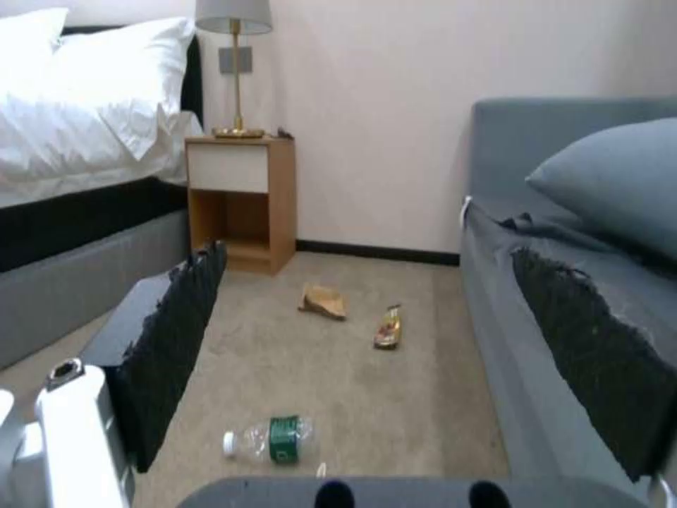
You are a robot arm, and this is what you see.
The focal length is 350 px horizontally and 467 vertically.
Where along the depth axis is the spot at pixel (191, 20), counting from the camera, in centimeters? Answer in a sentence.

The camera is separated from the spot at pixel (191, 20) by 170.0 centimeters.

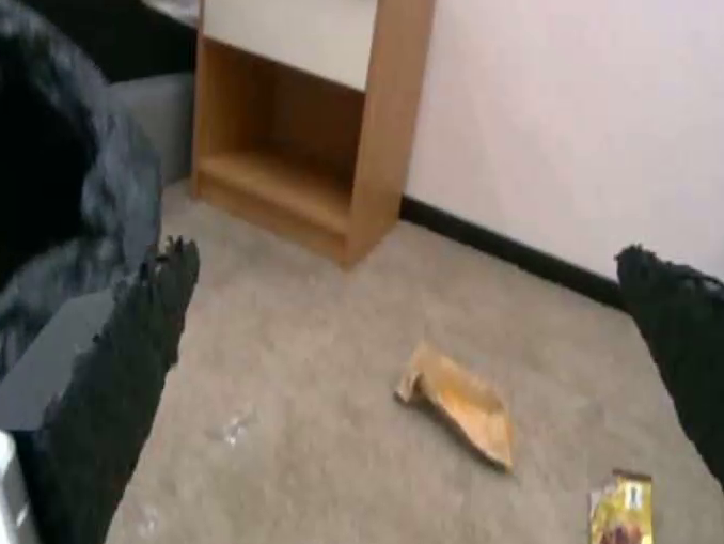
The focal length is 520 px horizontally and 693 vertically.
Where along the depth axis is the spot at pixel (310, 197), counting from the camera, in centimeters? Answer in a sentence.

The camera is separated from the spot at pixel (310, 197) by 113.3 centimeters.

